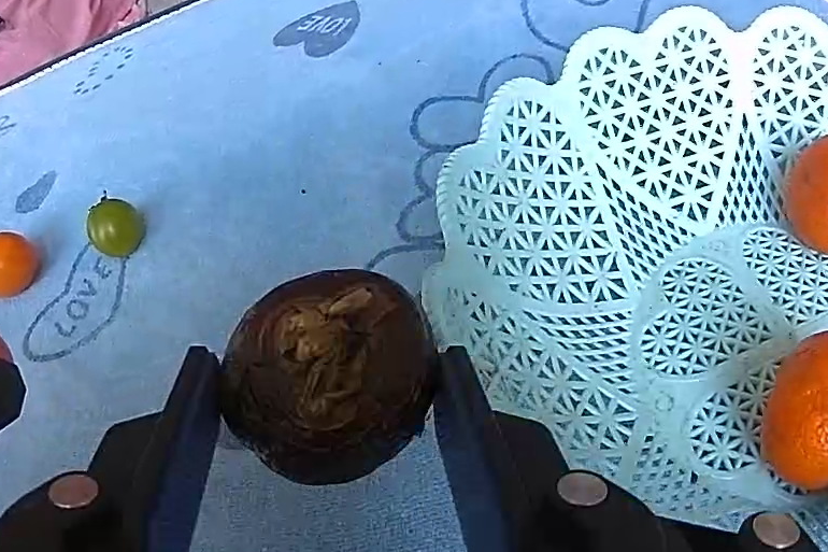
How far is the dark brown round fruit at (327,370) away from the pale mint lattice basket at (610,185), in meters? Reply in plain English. The segment joining the dark brown round fruit at (327,370) and the pale mint lattice basket at (610,185) has a length of 0.144 m.
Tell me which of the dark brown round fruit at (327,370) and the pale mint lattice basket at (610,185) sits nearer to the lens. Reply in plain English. Between the pale mint lattice basket at (610,185) and the dark brown round fruit at (327,370), the nearer to the camera turns out to be the dark brown round fruit.
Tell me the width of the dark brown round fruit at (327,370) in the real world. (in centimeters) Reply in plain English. The true width of the dark brown round fruit at (327,370) is 3.9 cm.
